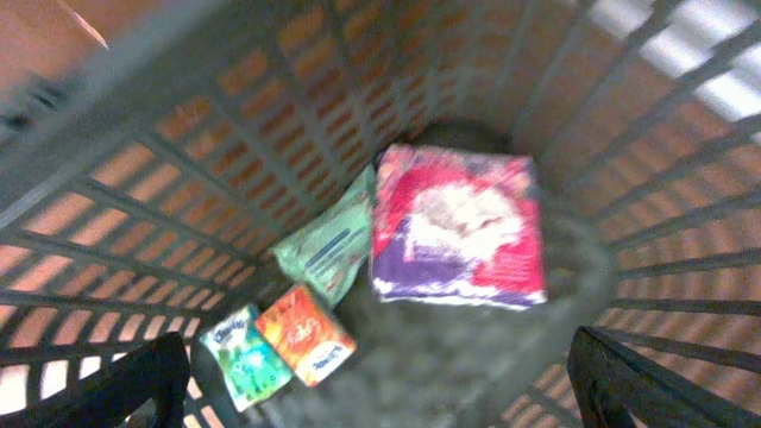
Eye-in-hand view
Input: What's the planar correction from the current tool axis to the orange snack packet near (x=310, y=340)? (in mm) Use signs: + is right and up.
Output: [-59, -163]
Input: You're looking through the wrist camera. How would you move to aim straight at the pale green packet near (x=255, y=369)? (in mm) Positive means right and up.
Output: [-106, -185]
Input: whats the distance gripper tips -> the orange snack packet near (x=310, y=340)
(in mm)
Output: 244
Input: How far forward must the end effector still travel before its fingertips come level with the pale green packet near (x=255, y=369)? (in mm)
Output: 161
